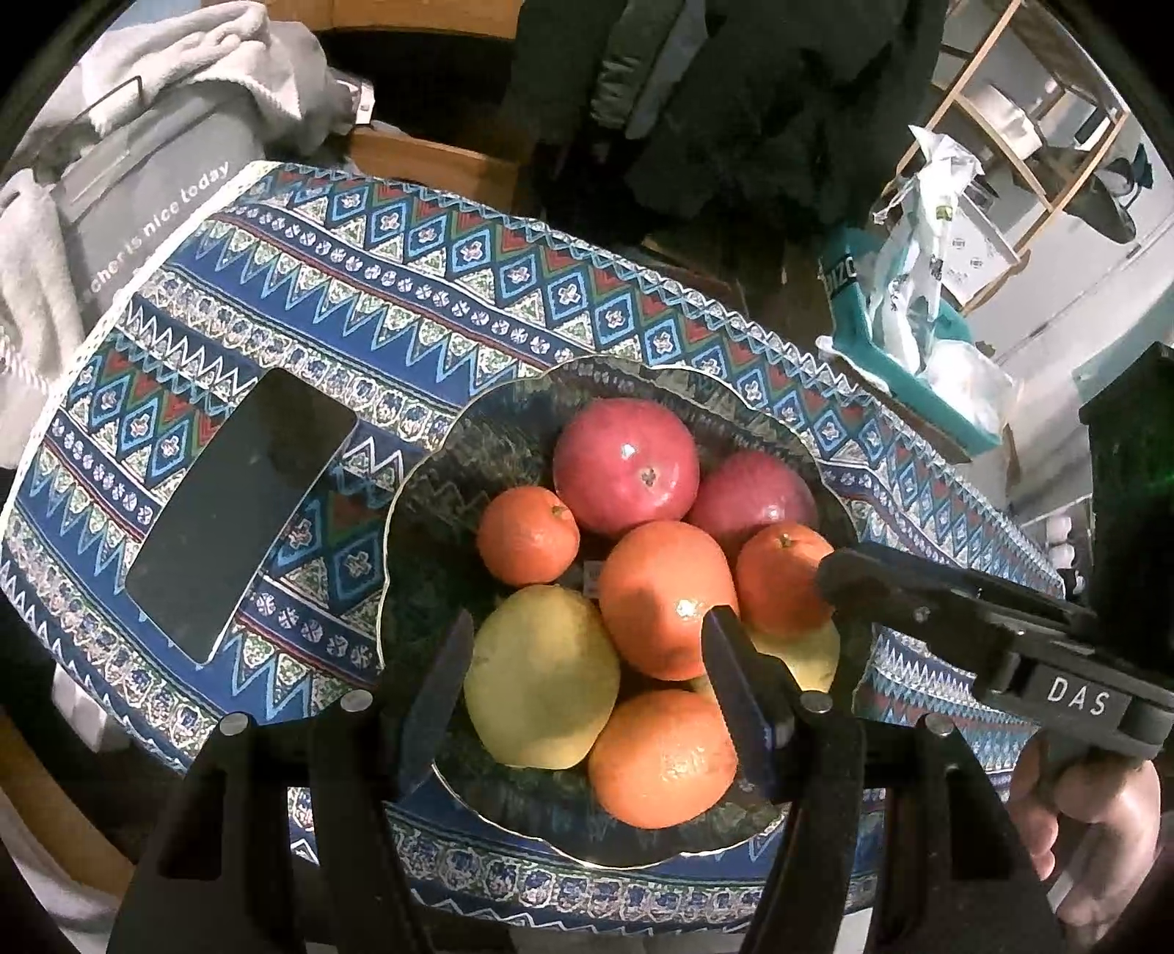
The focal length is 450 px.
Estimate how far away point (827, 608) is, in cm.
15.6
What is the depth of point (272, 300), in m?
0.218
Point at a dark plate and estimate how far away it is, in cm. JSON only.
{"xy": [499, 445], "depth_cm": 24.2}
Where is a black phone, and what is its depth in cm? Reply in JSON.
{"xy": [226, 514], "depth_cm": 17.6}
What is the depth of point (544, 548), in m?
0.190
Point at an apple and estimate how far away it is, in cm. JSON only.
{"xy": [625, 455], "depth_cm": 19.2}
